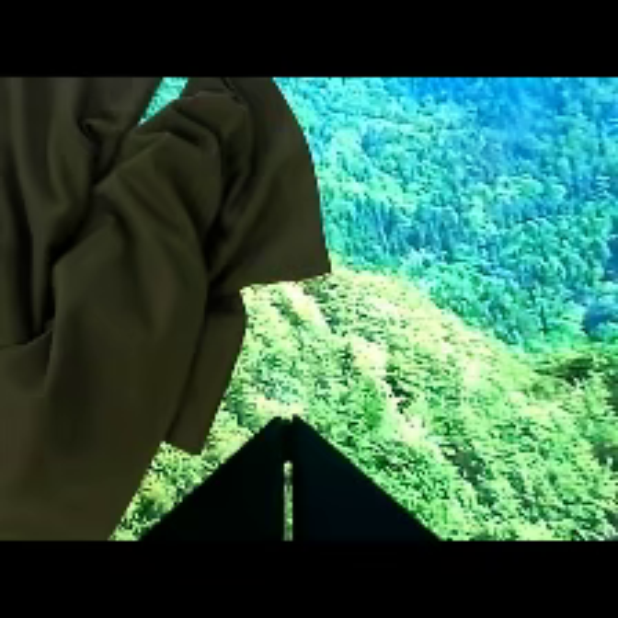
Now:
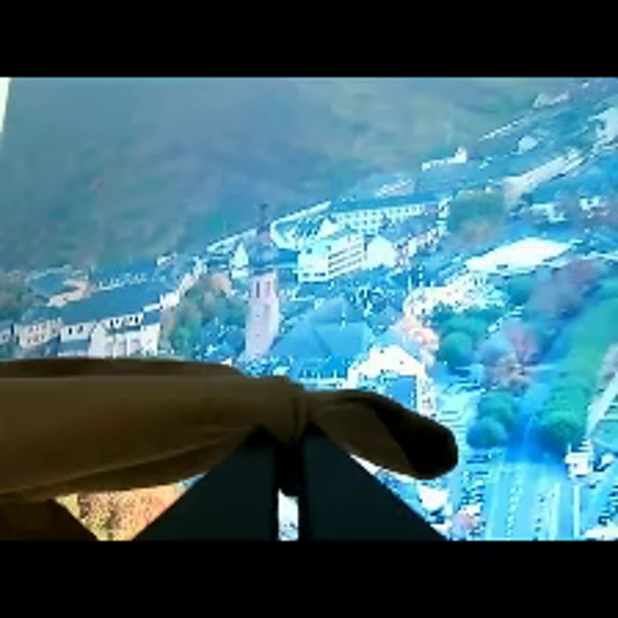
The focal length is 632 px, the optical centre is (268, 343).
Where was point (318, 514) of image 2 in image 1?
on the gripper
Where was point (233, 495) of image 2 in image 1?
on the gripper
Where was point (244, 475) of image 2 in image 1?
on the gripper
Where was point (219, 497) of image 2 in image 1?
on the gripper
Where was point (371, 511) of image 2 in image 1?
on the gripper
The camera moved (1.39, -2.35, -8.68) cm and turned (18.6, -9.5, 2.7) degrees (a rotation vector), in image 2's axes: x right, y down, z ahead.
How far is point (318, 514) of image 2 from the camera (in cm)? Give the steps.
Match in image 1: it moves with the camera, so can't triangulate
Depth ≈ 11.3 cm
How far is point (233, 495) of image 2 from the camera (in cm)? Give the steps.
Match in image 1: it moves with the camera, so can't triangulate
Depth ≈ 11.7 cm
